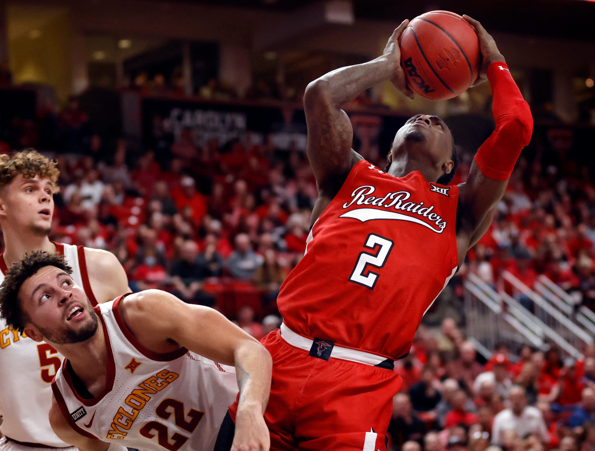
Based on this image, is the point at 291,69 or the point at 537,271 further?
the point at 291,69

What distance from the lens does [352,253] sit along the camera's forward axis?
256cm

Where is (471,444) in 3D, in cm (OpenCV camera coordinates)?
(172, 217, 702)

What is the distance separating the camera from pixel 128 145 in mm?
13305

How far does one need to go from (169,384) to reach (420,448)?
5.14 metres

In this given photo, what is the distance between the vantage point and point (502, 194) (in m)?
2.84

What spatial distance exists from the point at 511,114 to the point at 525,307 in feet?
28.9

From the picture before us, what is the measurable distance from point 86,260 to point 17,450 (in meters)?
0.95

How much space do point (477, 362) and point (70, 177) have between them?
678 centimetres

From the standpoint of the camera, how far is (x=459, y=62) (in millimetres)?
2924

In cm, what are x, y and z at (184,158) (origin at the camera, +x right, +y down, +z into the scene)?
(-214, -126, 1338)

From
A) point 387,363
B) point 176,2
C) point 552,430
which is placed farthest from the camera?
point 176,2

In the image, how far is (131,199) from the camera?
36.6 feet

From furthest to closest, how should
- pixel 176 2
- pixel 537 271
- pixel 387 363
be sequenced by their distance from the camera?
pixel 176 2, pixel 537 271, pixel 387 363

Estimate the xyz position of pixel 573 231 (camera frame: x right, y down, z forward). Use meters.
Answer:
(5.33, 0.12, 13.68)

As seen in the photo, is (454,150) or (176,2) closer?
(454,150)

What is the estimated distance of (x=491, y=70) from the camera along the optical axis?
290cm

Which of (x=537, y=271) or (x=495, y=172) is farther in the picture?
(x=537, y=271)

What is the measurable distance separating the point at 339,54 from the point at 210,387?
1525 cm

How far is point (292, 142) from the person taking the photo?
14734 millimetres

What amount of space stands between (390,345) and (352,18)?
12243 millimetres

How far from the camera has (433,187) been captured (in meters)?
2.74

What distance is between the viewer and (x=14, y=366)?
10.8ft
